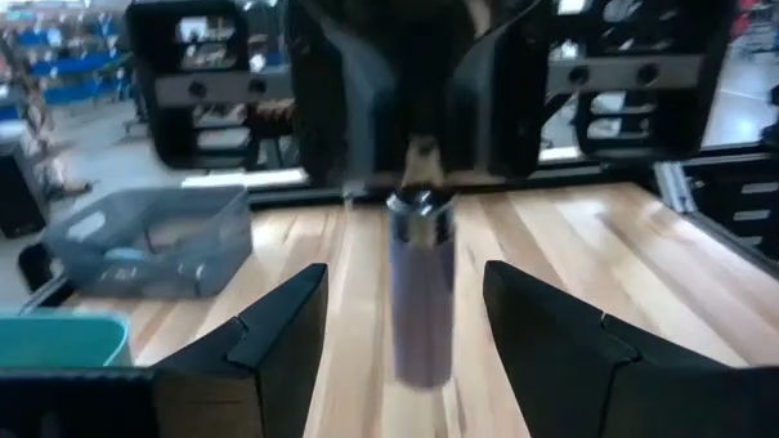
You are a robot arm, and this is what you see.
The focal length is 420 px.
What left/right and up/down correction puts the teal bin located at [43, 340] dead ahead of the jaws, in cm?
left 25.6 cm, then down 14.1 cm

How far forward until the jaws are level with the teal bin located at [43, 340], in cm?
15.8 cm

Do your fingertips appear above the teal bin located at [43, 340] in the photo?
yes

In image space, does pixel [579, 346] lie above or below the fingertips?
below

